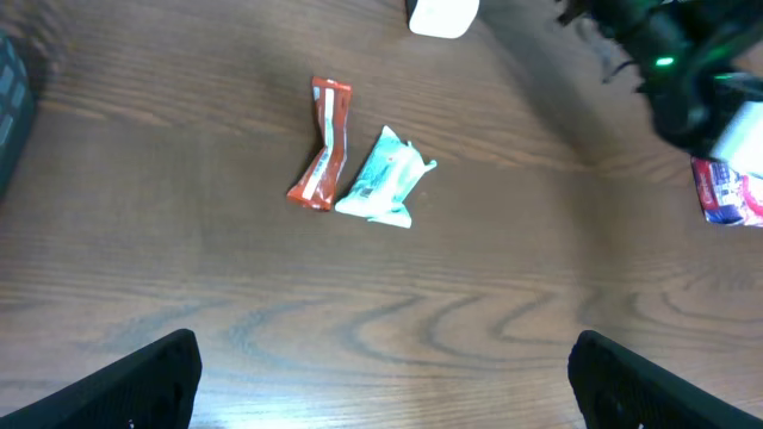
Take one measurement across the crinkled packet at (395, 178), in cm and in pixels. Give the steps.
Physical size ≈ 10.2 cm
Edges: (370, 221), (414, 148)
Apparent size = √((414 - 370)² + (221 - 148)²) = 85 px
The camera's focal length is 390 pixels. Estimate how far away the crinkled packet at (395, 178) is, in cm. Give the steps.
Depth = focal length · physical size / apparent size = 390 · 10.2 / 85 = 46.8 cm
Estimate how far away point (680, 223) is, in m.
0.639
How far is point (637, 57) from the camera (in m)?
0.346
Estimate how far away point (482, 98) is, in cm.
56.2
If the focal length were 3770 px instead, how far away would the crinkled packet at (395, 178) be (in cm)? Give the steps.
Depth = focal length · physical size / apparent size = 3770 · 10.2 / 85 = 452.4 cm
